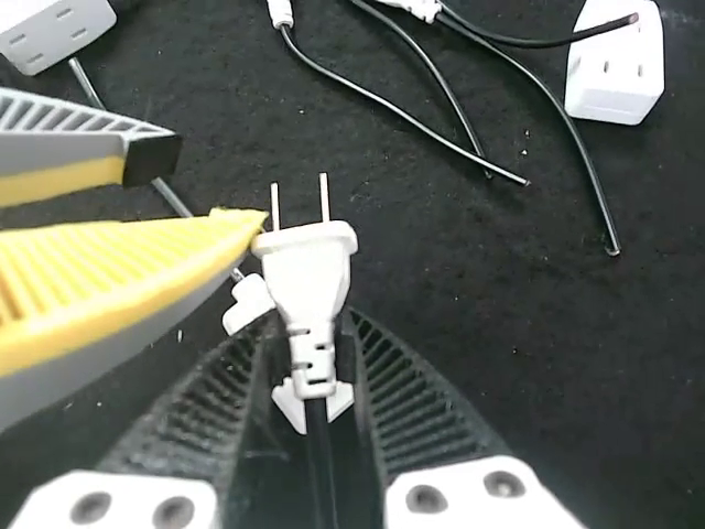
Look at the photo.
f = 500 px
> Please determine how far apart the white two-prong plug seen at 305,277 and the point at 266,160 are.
Roughly 103 millimeters
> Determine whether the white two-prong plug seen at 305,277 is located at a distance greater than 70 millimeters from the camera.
Yes
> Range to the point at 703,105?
Roughly 202 millimeters
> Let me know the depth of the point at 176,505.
Roughly 70 millimeters
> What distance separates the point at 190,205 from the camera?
Roughly 200 millimeters
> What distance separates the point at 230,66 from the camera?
Roughly 221 millimeters
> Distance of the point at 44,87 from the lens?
Roughly 223 millimeters
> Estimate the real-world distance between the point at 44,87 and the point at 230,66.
Roughly 84 millimeters
